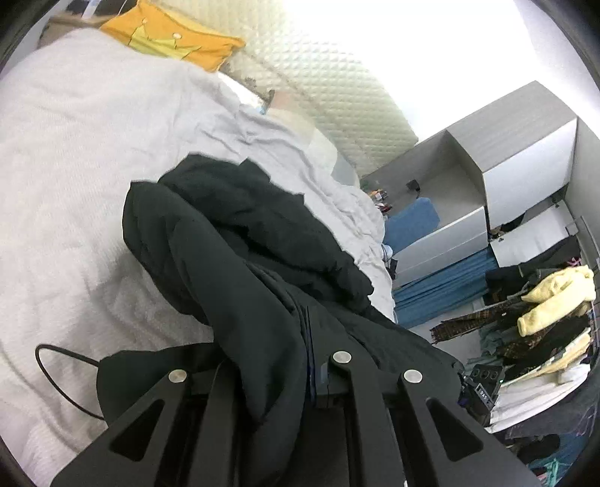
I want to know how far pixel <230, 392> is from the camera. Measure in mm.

60 mm

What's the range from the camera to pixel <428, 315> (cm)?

197.2 cm

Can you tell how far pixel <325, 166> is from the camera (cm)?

102.0 cm

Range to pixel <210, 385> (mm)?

67 mm

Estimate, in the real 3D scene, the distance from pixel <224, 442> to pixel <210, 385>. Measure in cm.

2.9 cm

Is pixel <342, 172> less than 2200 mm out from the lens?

yep

